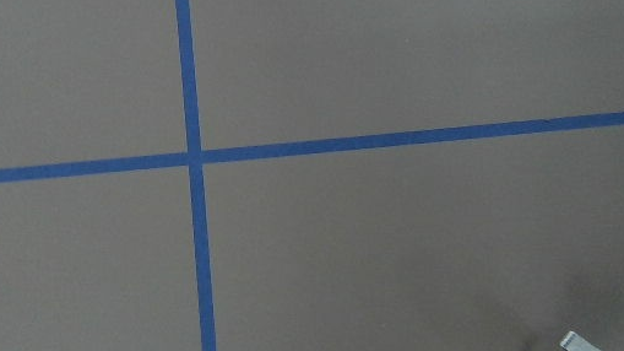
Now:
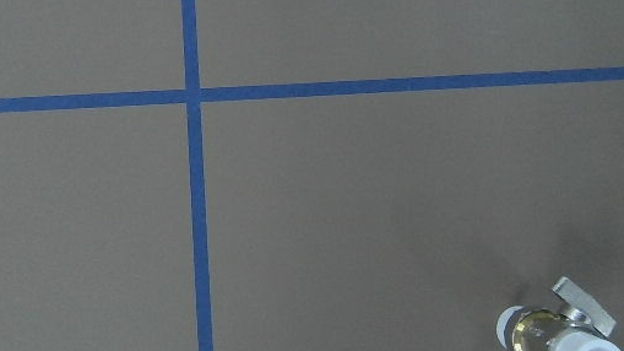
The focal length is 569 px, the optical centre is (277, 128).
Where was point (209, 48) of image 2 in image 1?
[209, 110]
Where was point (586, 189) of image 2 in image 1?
[591, 236]
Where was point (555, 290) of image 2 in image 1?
[563, 345]
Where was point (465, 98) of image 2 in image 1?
[465, 150]
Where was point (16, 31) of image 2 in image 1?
[19, 101]
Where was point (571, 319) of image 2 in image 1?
out of view
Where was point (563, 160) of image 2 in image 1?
[566, 208]
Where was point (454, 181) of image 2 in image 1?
[458, 233]
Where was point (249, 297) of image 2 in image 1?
out of view
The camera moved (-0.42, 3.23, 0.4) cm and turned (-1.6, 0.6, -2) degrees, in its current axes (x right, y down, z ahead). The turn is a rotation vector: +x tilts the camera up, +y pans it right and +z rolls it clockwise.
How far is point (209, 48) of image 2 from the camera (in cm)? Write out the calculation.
In image 1: (209, 110)
Lens distortion: small
Without the rotation = (209, 110) rotated by (1.6, -0.6, 2) degrees = (204, 92)
Disparity in y = 92 - 48 = 44 px
Pixels from centre = 92 - 128 = -36 px
Depth = (focal length × move down - pixels from centre × move ahead) / disparity = (569 × 3.23 - (-36) × 0.4) / 44 = (1837.87 - (-14.4)) / 44 = 1852.27 / 44 = 42.1 cm
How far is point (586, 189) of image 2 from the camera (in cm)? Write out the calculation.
In image 1: (591, 236)
Lens distortion: small
Without the rotation = (591, 236) rotated by (1.6, -0.6, 2) degrees = (578, 230)
Disparity in y = 230 - 189 = 41 px
Pixels from centre = 230 - 128 = 102 px
Depth = (focal length × move down - pixels from centre × move ahead) / disparity = (569 × 3.23 - 102 × 0.4) / 41 = (1837.87 - 40.8) / 41 = 1797.07 / 41 = 43.8 cm
